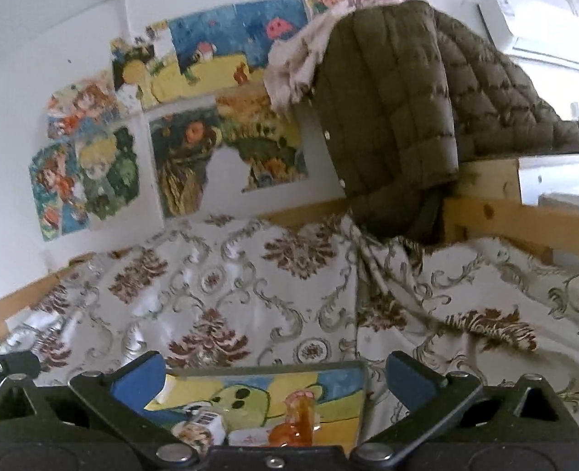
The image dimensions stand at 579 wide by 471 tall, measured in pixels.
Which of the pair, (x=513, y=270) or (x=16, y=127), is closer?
(x=513, y=270)

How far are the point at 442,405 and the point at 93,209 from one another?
134.6 cm

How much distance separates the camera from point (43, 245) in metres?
1.149

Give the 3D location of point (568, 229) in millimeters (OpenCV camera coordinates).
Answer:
(370, -20, 341)

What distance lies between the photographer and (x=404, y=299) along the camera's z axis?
58.1cm

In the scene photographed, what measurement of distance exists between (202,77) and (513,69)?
1013 mm

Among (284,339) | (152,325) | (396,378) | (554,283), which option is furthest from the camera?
(152,325)

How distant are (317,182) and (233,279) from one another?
605 millimetres

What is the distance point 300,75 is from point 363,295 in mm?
634

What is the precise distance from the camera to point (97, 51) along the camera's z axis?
3.504ft

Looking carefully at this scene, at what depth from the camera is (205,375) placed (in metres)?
0.510

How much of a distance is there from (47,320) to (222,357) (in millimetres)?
511

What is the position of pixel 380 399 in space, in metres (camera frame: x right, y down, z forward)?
(0.112, 0.193, 0.365)

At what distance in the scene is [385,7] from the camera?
77.8 centimetres

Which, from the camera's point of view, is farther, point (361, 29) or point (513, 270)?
point (361, 29)

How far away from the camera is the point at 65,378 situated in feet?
1.657

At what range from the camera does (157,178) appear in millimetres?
1162

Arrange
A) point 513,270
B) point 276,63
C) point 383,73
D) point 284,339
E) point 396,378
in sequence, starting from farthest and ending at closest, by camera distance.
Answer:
1. point 276,63
2. point 383,73
3. point 284,339
4. point 513,270
5. point 396,378

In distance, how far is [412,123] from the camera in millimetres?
652

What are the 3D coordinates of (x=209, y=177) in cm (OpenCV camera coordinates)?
(-28.1, -20.7, 117.9)

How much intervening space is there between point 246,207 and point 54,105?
0.925 meters

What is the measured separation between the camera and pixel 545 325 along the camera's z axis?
0.922 feet

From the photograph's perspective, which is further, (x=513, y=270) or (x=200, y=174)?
(x=200, y=174)
